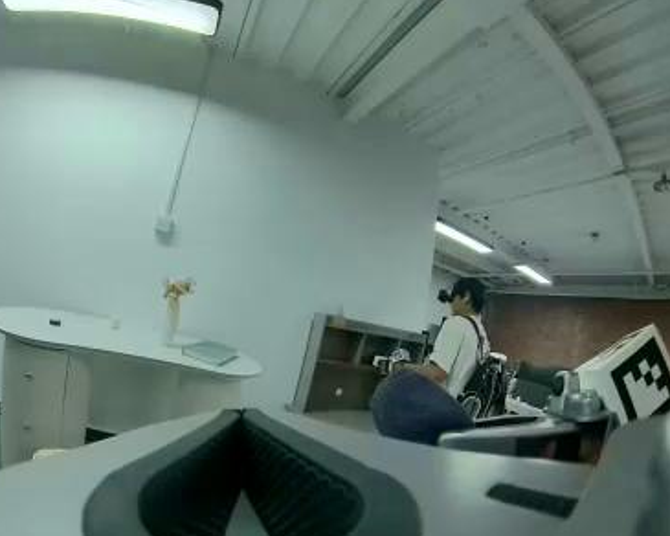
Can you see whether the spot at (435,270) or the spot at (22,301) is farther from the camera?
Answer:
spot at (435,270)
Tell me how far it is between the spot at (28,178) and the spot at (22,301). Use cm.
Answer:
71
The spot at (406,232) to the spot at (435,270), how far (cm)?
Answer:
326
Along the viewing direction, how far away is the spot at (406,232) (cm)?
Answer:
229
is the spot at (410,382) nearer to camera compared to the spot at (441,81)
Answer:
Yes
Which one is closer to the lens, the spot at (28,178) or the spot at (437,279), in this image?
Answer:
spot at (28,178)
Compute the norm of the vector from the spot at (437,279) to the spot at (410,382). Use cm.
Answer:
535
